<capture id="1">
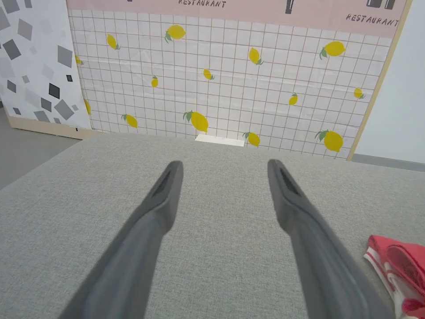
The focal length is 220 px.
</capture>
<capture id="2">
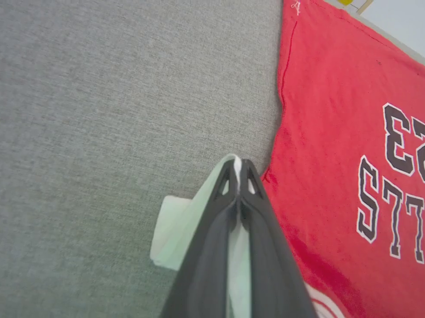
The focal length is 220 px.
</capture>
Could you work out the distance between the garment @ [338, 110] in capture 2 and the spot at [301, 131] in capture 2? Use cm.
5.6 cm
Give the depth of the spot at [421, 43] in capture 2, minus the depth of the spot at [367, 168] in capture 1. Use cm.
45.8 cm
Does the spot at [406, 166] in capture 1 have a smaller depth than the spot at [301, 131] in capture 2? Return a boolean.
false
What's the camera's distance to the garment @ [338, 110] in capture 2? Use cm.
19.0 cm
